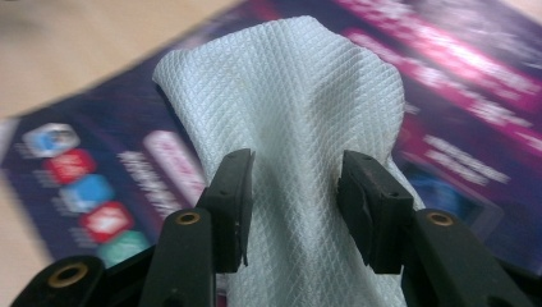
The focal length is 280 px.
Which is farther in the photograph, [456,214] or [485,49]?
[485,49]

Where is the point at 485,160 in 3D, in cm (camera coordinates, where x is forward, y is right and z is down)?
(12.4, 9.7, 0.3)

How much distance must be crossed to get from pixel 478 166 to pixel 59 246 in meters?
0.174

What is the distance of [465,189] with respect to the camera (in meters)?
0.118

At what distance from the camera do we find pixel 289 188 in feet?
0.297

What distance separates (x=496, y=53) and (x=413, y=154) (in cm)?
8.5

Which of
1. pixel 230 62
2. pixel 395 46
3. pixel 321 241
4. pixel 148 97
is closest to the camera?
pixel 321 241

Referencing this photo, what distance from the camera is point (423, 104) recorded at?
0.134 meters

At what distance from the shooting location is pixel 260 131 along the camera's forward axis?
3.95 inches

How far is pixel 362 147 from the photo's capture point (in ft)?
0.330

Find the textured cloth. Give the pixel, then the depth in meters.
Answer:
(288,82), 0.098 meters

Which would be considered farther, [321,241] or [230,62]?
[230,62]

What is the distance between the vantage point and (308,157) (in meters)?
0.091

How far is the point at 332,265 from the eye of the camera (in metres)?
0.085

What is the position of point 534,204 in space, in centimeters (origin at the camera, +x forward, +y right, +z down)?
(11.8, 11.3, 2.2)

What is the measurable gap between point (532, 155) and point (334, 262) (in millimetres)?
114

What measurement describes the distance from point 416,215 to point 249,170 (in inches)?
1.83

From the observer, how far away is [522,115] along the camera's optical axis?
135mm

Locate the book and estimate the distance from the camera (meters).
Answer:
[460,63], 0.147 meters
